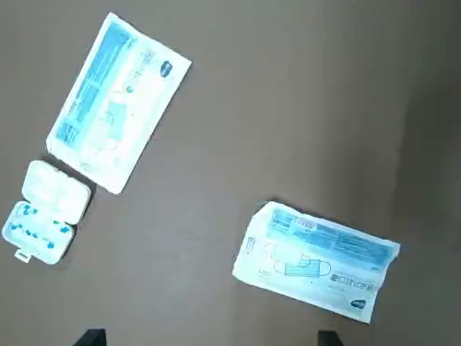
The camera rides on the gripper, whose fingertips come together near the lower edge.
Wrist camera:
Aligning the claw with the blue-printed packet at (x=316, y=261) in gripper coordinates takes 13.7 cm to the right and 7.0 cm down.
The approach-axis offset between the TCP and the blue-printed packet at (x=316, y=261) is 42.1 cm.
